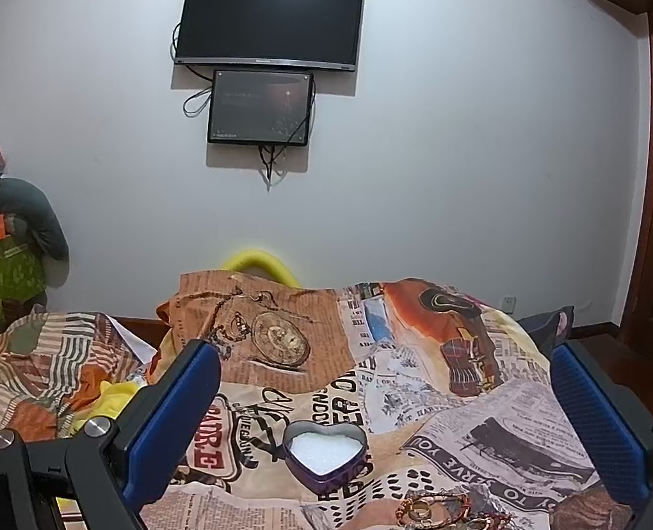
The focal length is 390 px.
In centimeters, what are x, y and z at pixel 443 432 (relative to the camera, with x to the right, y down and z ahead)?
(13.6, 20.8, 43.6)

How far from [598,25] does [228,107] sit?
1.971 metres

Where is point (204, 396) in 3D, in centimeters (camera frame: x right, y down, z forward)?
(-3.7, 3.9, 10.8)

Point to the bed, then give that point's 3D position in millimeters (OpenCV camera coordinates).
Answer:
(434,381), at (179, 203, 637)

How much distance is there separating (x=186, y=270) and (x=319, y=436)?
129.8cm

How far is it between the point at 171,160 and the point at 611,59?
2291 mm

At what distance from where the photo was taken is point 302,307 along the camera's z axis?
3.119ft

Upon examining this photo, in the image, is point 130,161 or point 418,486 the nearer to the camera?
point 418,486

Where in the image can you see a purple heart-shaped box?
(326, 454)

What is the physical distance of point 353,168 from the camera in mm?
1567

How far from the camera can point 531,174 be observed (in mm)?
1652

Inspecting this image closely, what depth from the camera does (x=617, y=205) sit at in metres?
1.754

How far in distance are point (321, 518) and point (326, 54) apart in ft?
4.851

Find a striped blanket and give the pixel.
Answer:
(39, 375)

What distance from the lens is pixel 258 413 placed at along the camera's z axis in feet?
1.805

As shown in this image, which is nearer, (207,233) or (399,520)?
(399,520)

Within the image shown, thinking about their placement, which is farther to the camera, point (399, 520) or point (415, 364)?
point (415, 364)

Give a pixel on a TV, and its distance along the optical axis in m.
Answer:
(270, 15), 1.299 m

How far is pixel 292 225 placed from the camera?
1.607 metres

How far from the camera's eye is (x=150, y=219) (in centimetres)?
153.5

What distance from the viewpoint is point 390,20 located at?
4.619 ft
